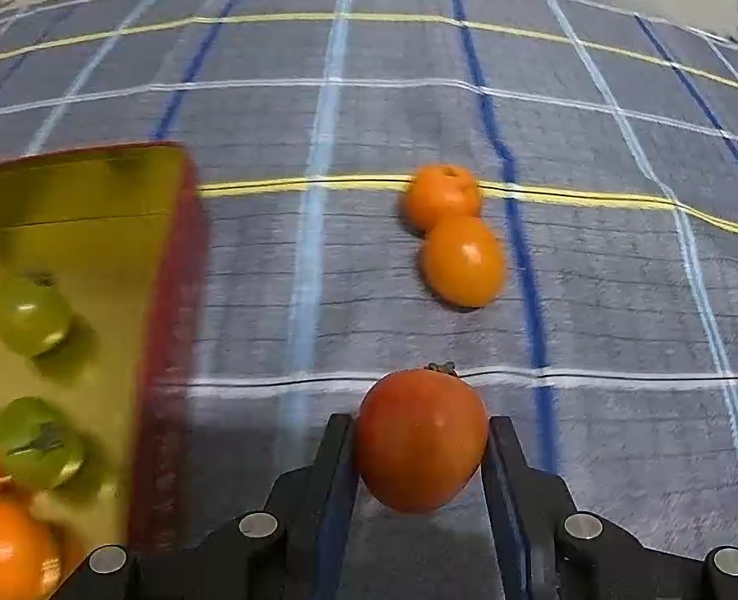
<question>Determine whether pixel [434, 254] is positioned farther from the camera than the red-orange fruit located at [420, 451].</question>
<answer>Yes</answer>
<question>Which is the more faraway one, pixel [199, 139] or pixel [208, 524]? Use a full sentence.</question>
<answer>Comparing how far pixel [199, 139] and pixel [208, 524] are from the camera, the farther is pixel [199, 139].</answer>
<question>Camera distance of pixel [429, 101]? Tell me briefly.</question>
<answer>The distance between the lens and pixel [429, 101] is 12.0 inches.</answer>
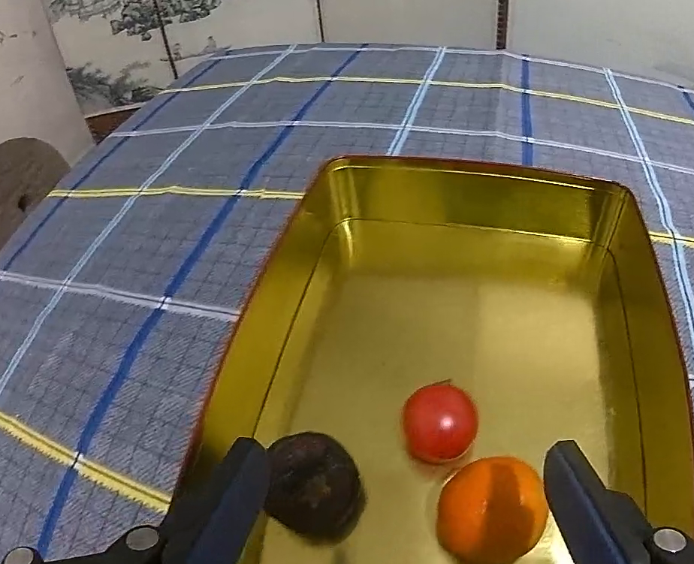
<question>Determine whether the round red tomato located at [440, 423] is positioned farther from the camera than the glossy orange tangerine located at [493, 513].</question>
<answer>Yes</answer>
<question>Which is the more faraway one, the dark brown wrinkled fruit located at [314, 496] or the gold-lined rectangular metal tin located at [617, 235]? Use a full sentence.</question>
<answer>Comparing how far the dark brown wrinkled fruit located at [314, 496] and the gold-lined rectangular metal tin located at [617, 235] are from the camera, the farther is the gold-lined rectangular metal tin.</answer>
<question>Camera distance of pixel [671, 504]? Tell me briefly.</question>
<answer>The distance between the lens and pixel [671, 504] is 4.8 inches.</answer>
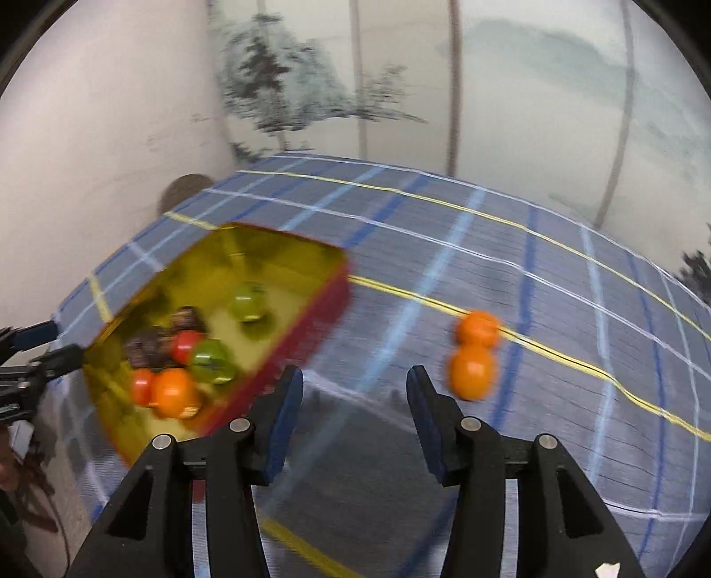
<question>Determine whether pixel [535, 196] is positioned farther from the camera than the desk located at [445, 249].</question>
<answer>Yes</answer>
<question>Which is the more faraway one, pixel [240, 436] or pixel [477, 234]? Use a full sentence.</question>
<answer>Comparing how far pixel [240, 436] and pixel [477, 234] are from the camera, the farther is pixel [477, 234].</answer>
<question>Camera distance of pixel [361, 281]? Tell me briefly.</question>
<answer>The distance between the lens and pixel [361, 281] is 10.6 inches.</answer>
